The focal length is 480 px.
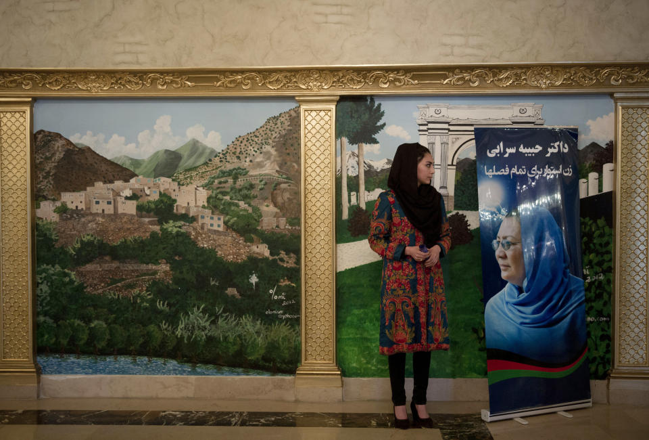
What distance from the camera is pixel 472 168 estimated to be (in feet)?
11.6

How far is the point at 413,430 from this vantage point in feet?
9.89

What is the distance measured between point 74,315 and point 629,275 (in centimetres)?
408

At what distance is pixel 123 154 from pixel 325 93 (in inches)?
62.9

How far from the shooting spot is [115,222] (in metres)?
3.67

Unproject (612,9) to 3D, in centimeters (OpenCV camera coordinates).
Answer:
(207, -150, 347)

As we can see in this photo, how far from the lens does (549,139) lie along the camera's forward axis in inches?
133

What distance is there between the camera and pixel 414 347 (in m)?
2.99

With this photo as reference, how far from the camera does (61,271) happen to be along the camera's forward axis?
3.66 meters

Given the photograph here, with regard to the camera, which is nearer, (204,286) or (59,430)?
(59,430)

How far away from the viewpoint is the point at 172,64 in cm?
359

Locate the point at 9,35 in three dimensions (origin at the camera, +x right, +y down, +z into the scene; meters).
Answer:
(-2.35, -1.37, 3.62)

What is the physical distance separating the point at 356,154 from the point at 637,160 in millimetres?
1999

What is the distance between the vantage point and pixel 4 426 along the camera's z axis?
10.2ft

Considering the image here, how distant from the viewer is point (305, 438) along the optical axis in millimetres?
2918

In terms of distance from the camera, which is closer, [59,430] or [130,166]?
[59,430]

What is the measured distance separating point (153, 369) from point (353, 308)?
155cm

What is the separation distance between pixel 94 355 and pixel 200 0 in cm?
275

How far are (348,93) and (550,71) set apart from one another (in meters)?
1.45

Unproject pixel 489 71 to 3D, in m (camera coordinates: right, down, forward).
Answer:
(1.18, -1.07, 3.49)
